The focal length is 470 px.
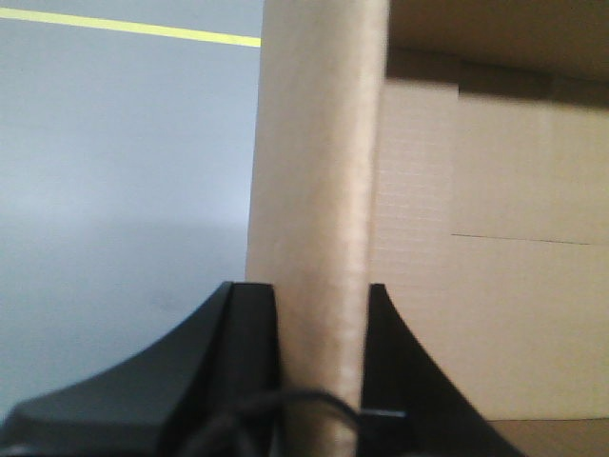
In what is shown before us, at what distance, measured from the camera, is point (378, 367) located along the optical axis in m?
0.082

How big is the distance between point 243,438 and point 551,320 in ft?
1.117

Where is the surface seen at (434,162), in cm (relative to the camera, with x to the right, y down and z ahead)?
(9.9, -3.0, 32.9)

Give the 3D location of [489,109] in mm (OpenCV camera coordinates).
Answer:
(145, -70, 349)

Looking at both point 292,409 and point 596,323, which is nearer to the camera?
point 292,409

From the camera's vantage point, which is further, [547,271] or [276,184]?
[547,271]

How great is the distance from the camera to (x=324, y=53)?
0.099 metres

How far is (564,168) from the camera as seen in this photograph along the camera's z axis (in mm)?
360

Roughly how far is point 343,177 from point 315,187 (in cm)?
1.2

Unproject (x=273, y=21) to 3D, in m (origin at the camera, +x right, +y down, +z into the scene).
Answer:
(-0.006, -0.063, 0.162)

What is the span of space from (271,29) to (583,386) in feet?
1.122

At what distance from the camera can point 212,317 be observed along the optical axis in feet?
0.310

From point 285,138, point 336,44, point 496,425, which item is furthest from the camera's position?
point 496,425

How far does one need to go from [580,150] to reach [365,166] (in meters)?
0.352

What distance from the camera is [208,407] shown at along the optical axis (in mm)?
74

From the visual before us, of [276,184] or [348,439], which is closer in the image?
[348,439]

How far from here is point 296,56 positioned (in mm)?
121

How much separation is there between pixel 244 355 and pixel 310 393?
0.014 meters

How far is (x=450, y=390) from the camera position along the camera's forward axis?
7.7cm

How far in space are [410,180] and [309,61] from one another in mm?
230

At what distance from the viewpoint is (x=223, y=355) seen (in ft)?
0.282

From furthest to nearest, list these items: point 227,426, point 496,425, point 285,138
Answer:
point 496,425, point 285,138, point 227,426

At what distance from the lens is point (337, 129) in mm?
88
